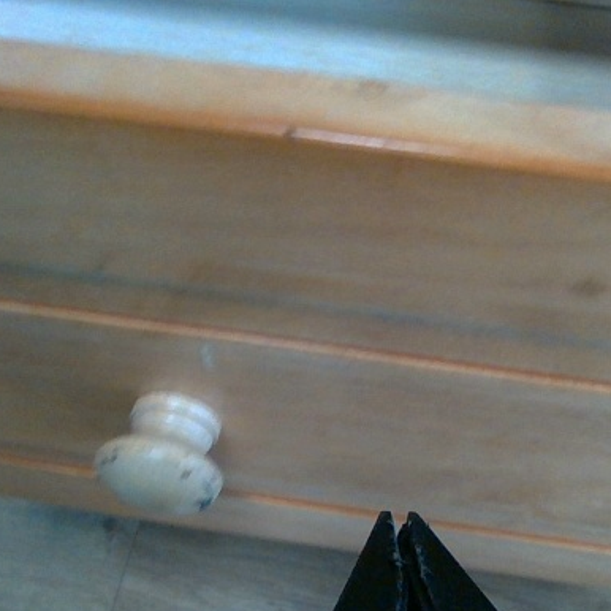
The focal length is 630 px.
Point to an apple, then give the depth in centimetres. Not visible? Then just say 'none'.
none
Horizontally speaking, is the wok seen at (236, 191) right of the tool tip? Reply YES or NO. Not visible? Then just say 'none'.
none
